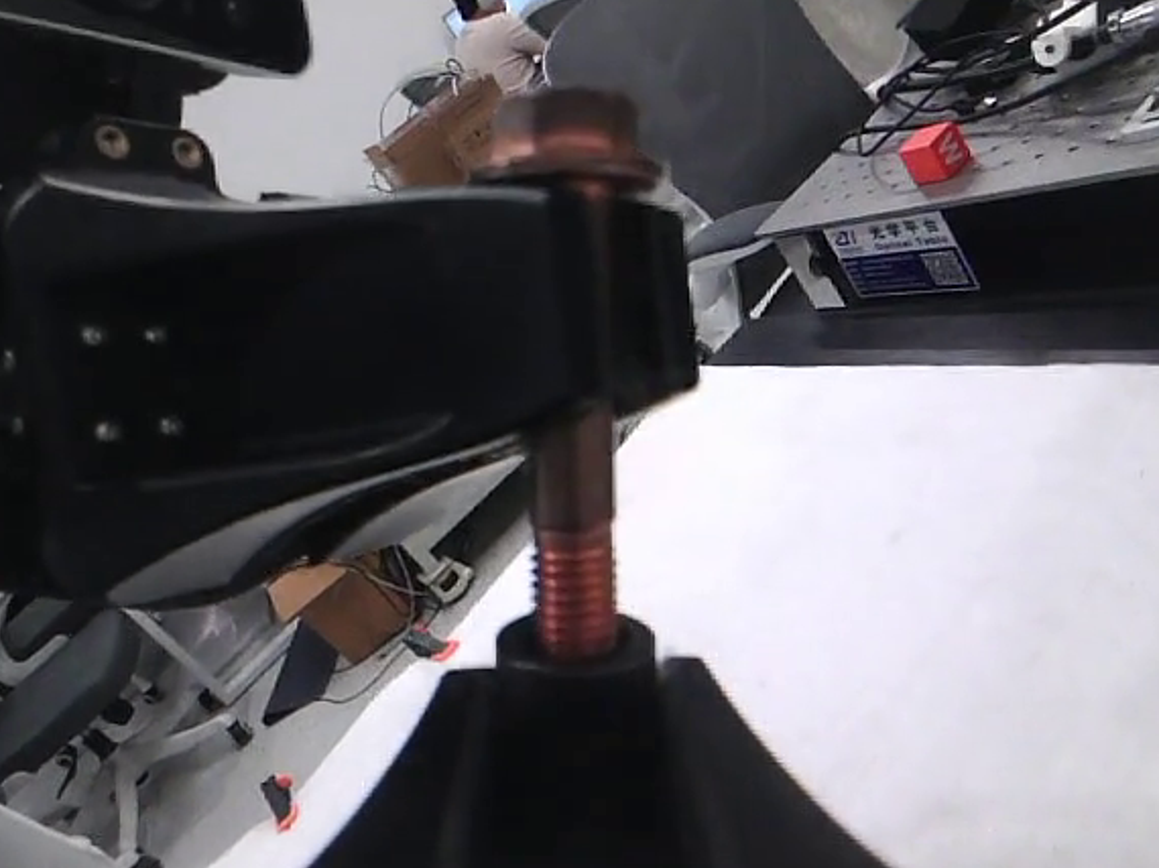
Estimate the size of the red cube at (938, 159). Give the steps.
True size: about 3.9 cm
Opposite edges: (923, 129), (949, 180)
Size in pixels = sqrt((949 - 923)^2 + (180 - 129)^2) = 57 px
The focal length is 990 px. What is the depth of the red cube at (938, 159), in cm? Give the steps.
Distance from the camera = focal length * true size / size in pixels = 990 * 3.9 / 57 = 67.7 cm
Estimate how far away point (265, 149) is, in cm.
328.3
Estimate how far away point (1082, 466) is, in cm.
48.5
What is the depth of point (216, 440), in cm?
11.8
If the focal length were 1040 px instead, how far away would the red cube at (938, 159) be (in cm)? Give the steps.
Distance from the camera = focal length * true size / size in pixels = 1040 * 3.9 / 57 = 71.2 cm
